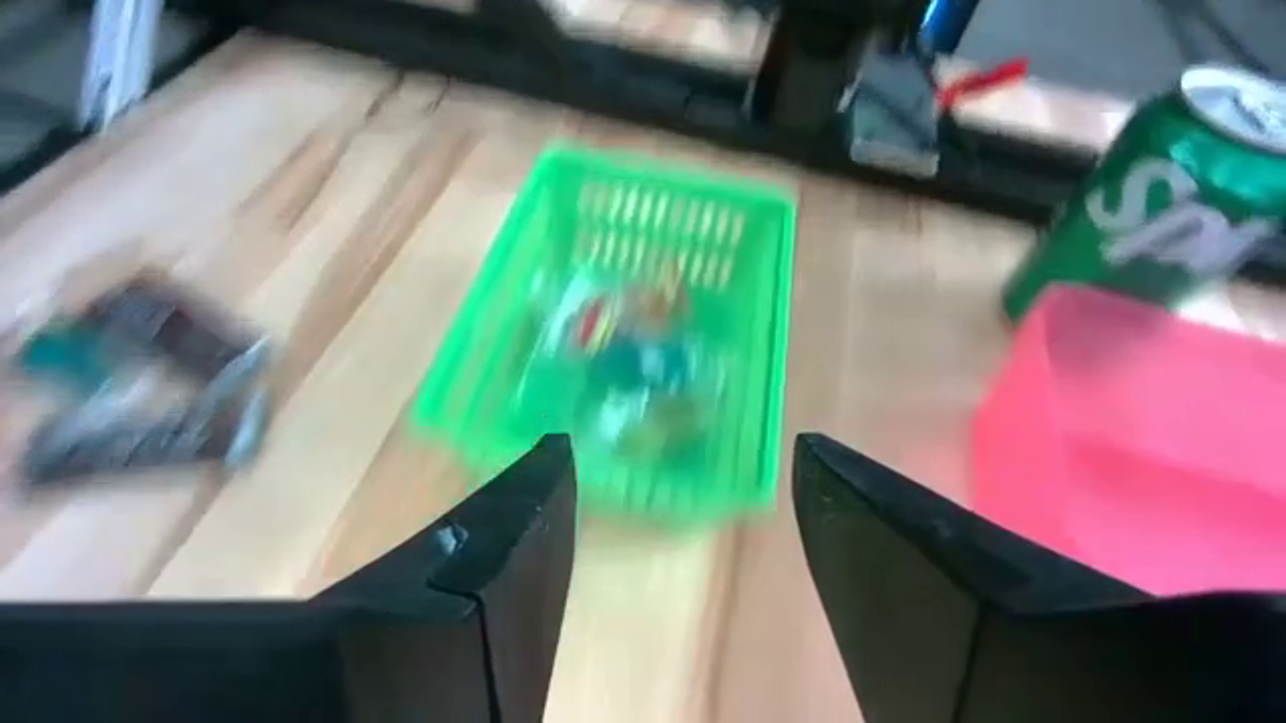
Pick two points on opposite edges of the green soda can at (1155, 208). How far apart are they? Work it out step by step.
Real span: about 6.5 cm
Edge pixels: (1098, 163), (1234, 270)
Span in the image = sqrt((1234 - 1098)^2 + (270 - 163)^2) = 173 px
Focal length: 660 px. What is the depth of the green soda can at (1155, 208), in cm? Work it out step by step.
Distance = focal length * real span / span in the image = 660 * 6.5 / 173 = 24.8 cm
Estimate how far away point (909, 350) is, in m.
0.311
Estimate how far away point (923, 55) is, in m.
0.385
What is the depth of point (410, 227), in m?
0.328
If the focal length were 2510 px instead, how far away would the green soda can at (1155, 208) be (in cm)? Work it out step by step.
Distance = focal length * real span / span in the image = 2510 * 6.5 / 173 = 94.3 cm
